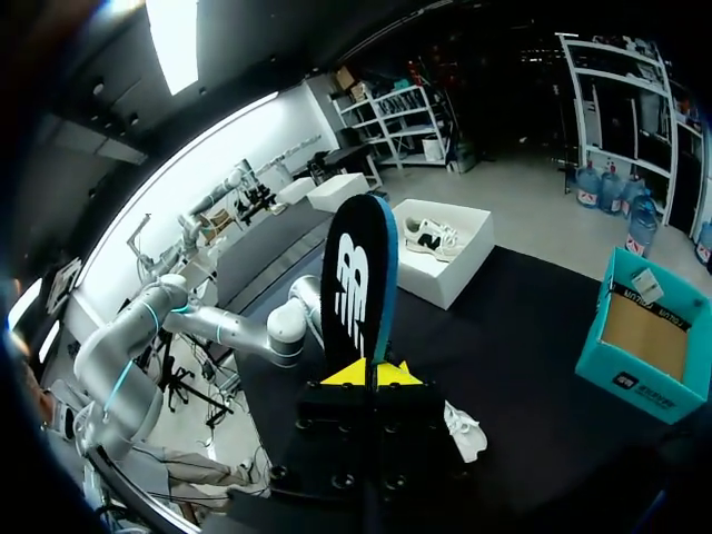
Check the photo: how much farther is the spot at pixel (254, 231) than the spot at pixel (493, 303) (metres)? 1.5
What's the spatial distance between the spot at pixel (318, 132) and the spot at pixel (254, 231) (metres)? 3.2
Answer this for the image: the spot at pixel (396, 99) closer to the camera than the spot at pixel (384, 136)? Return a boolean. True
